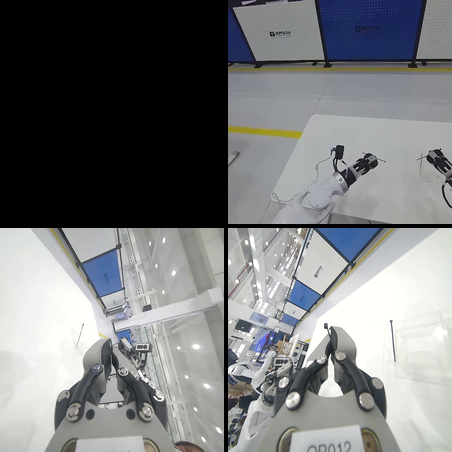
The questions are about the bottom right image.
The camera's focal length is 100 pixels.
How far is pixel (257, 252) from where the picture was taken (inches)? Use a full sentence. Along the camera's viewing axis, pixel (257, 252) is 152.8 in out.
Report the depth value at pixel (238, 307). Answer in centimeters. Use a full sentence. Looking through the camera, pixel (238, 307) is about 382.2 cm away.
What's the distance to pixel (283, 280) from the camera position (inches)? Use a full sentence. Along the camera's viewing axis, pixel (283, 280) is 201.9 in out.
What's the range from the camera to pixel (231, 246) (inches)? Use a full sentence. The distance from the camera to pixel (231, 246) is 130.5 in.
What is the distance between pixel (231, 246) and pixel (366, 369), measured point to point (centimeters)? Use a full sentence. The 3D distance between pixel (231, 246) and pixel (366, 369) comes to 673.2 cm.
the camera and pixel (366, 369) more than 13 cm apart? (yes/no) yes
